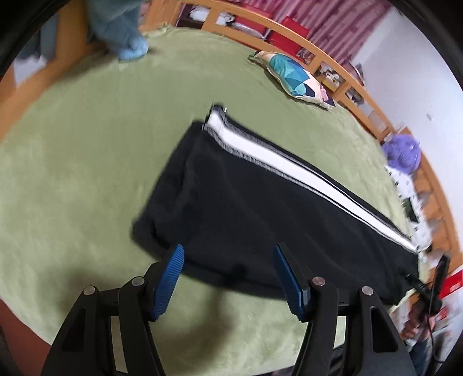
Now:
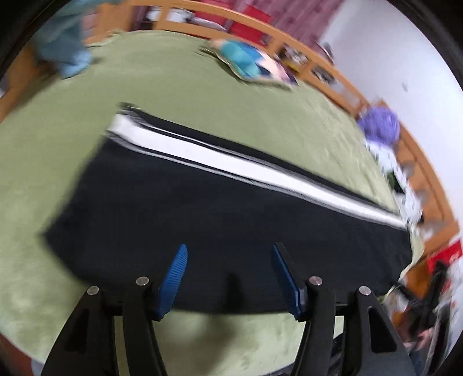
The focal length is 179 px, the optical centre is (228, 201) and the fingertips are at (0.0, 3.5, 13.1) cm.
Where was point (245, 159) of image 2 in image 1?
[307, 170]
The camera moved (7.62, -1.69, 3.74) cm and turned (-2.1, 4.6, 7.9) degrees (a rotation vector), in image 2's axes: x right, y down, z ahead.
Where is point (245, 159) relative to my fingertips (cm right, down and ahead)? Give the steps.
In image 1: (307, 170)
Lens distortion: too large to triangulate
Depth ≈ 26.3 cm
Right of the camera = (x − centre x) × depth ÷ focal length = (245 − 228) × 26.3 ÷ 179 = 2.5 cm
Down from the camera = (y − centre y) × depth ÷ focal length = (159 − 201) × 26.3 ÷ 179 = -6.2 cm
Offset = (right, down, depth) − fingertips = (2.5, -6.2, 26.3) − (0.0, 3.5, 13.1) = (2.5, -9.7, 13.2) cm
Between the fingers? no
